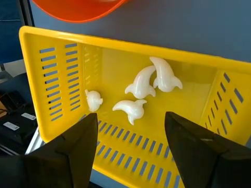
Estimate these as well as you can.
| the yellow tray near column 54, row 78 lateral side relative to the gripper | Left. |
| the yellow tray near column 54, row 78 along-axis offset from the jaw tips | 5.6cm. |
